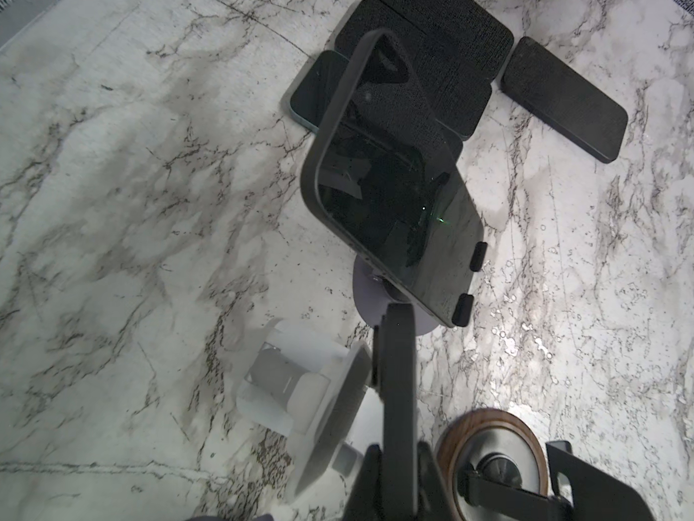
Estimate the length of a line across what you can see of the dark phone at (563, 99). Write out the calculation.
Real span ~ 14.6 cm
Edge pixels: (510, 59), (621, 143)
Span in the image = sqrt((621 - 510)**2 + (143 - 59)**2) = 139 px
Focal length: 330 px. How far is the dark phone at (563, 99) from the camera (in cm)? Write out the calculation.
Distance from the camera = focal length * real span / span in the image = 330 * 14.6 / 139 = 34.7 cm
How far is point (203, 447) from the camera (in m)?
0.22
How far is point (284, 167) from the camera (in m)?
0.27
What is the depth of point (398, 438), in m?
0.07
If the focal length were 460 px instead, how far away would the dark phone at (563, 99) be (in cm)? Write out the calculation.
Distance from the camera = focal length * real span / span in the image = 460 * 14.6 / 139 = 48.3 cm
